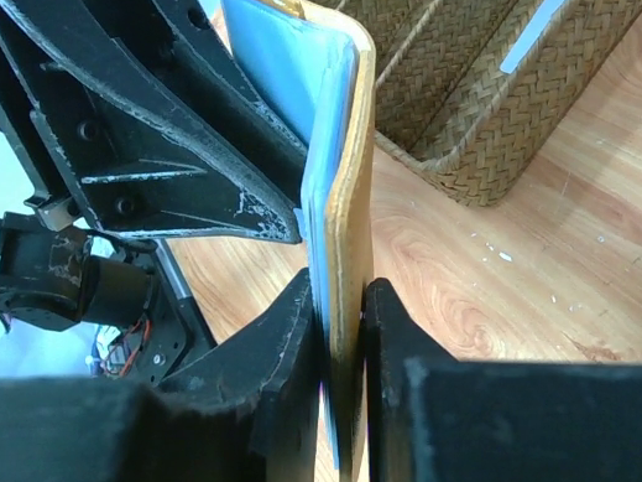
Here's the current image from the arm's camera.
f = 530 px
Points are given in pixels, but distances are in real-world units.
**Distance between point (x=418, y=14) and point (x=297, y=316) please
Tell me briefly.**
That's roughly 36.2 cm.

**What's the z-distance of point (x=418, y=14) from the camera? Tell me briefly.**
It's roughly 40.6 cm from the lens.

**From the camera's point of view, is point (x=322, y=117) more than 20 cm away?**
no

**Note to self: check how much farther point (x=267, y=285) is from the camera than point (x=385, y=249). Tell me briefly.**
My estimate is 7.4 cm.

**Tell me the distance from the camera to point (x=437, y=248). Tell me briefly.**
Maybe 33.9 cm.

